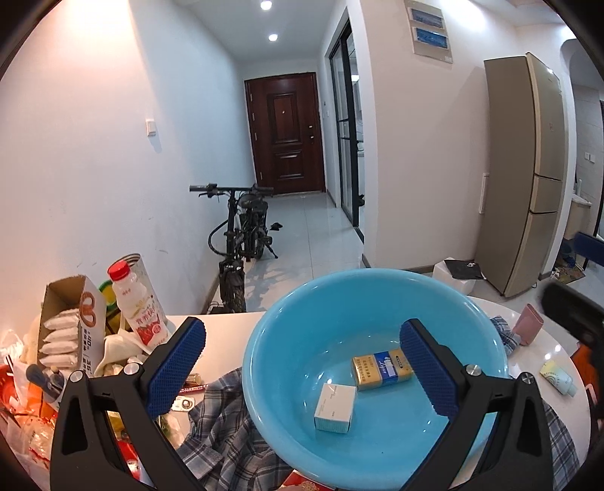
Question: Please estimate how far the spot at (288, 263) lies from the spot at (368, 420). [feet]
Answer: 6.0 ft

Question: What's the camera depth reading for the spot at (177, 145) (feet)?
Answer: 4.0 ft

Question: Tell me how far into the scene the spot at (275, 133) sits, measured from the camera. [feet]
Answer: 11.4 ft

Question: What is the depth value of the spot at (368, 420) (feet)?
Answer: 0.8 ft

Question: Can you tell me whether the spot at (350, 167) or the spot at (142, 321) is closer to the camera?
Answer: the spot at (142, 321)

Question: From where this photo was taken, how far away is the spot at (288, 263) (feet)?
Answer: 6.7 ft

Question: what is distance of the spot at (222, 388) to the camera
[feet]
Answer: 0.9 ft

